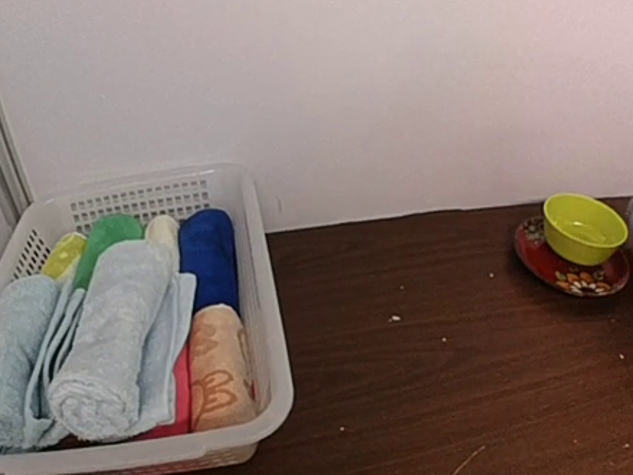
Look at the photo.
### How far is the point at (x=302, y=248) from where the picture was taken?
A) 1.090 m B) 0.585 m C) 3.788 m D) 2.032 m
B) 0.585 m

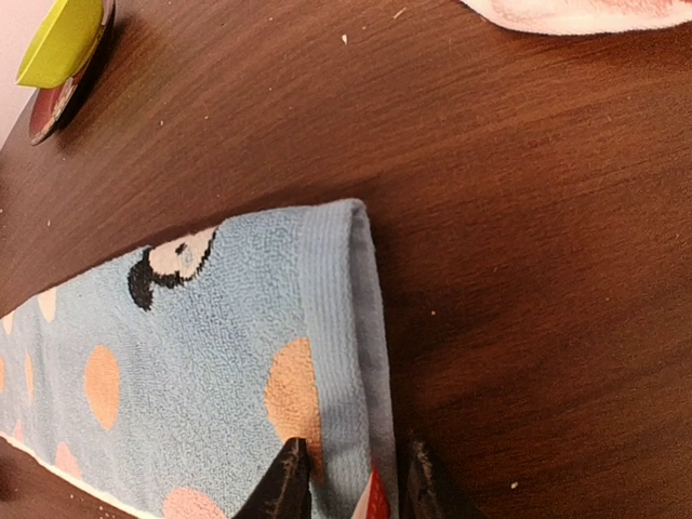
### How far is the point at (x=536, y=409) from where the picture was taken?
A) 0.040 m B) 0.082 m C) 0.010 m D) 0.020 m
B) 0.082 m

